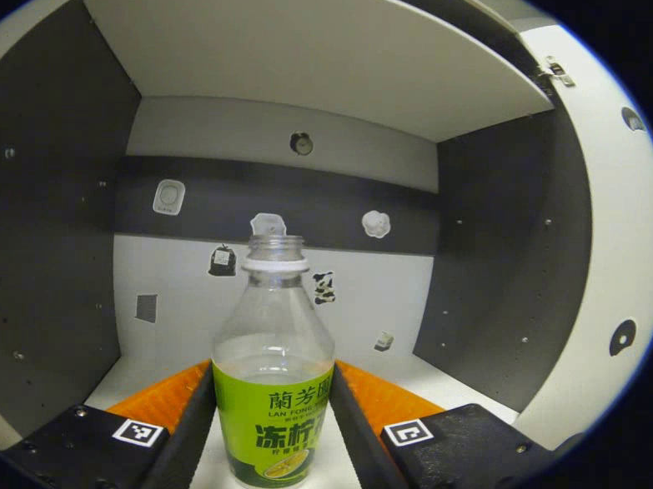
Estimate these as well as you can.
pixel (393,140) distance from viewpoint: 0.386 meters
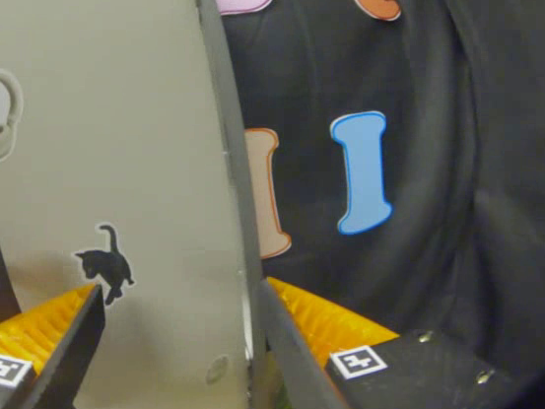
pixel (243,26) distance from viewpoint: 0.601 meters
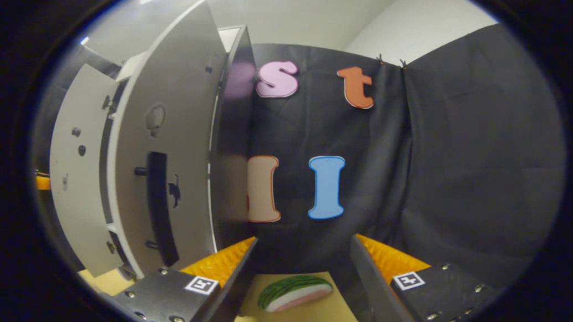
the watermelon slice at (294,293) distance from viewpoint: 0.444 meters
